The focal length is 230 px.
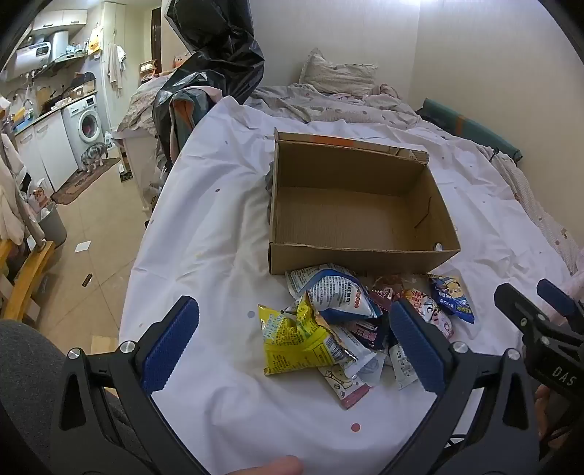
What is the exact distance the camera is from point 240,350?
0.236 metres

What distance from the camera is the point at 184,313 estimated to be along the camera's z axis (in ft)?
0.297

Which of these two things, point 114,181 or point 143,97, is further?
point 114,181

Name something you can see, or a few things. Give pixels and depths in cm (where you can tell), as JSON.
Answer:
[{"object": "pillow", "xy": [339, 77], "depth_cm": 132.1}, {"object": "washing machine", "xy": [86, 124]}, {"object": "blue-and-white packet", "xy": [335, 292], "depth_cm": 23.8}, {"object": "black plastic bag", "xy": [215, 48], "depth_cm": 73.8}, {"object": "blue cartoon packet", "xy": [452, 298], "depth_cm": 25.9}, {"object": "tiled floor", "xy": [91, 238]}]

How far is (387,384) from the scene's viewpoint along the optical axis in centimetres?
20.6

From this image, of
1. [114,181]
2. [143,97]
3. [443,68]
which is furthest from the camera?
[114,181]

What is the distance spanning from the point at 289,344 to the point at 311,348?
0.021 m

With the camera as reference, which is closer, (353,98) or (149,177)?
(149,177)

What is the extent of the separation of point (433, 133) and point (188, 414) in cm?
129.4

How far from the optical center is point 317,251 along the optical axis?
25.6 centimetres

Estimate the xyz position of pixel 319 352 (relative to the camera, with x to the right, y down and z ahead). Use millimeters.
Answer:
(24, 111, 190)

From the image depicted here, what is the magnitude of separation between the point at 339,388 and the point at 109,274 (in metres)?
1.199

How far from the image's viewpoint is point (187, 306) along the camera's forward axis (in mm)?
94

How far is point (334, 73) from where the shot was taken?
4.268 ft

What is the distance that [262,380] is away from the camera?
21.1cm

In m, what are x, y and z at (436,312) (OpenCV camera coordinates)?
(0.170, 0.094, 0.217)

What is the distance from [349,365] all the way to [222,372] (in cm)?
14.2

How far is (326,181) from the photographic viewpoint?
408 millimetres
